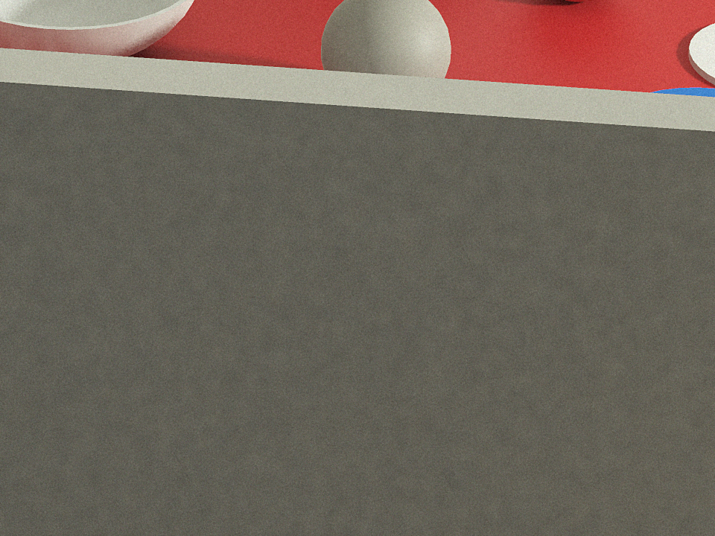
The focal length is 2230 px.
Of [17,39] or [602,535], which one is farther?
[17,39]

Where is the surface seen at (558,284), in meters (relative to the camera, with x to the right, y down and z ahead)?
(0.057, 0.005, 0.636)

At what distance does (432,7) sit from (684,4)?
0.21 m

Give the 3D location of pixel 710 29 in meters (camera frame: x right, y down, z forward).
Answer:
(0.197, -0.133, 1.239)

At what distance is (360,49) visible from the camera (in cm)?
110.8

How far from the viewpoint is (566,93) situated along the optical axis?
0.62 m

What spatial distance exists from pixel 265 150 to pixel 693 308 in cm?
13.0

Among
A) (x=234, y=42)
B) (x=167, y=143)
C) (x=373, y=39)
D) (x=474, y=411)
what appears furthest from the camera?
(x=234, y=42)

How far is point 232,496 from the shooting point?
68.7 cm

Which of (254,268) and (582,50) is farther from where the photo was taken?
(582,50)

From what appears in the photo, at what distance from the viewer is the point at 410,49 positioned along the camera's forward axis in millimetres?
1108

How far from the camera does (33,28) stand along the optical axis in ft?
3.71

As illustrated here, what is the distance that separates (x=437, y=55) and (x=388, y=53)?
28 millimetres

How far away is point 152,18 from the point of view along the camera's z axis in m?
1.15

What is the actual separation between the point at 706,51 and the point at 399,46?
0.20 meters

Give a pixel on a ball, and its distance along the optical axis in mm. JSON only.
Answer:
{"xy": [386, 39], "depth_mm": 1106}

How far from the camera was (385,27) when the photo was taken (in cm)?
110.6

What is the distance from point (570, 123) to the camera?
23.92 inches
